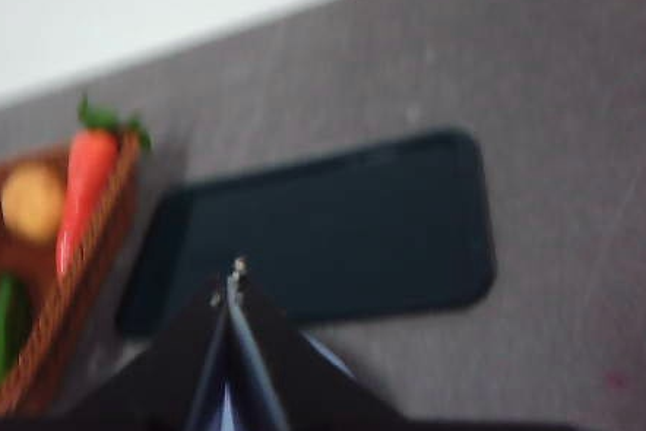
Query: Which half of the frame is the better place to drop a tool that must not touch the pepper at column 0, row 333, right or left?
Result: right
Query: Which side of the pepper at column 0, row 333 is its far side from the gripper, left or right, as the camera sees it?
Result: left
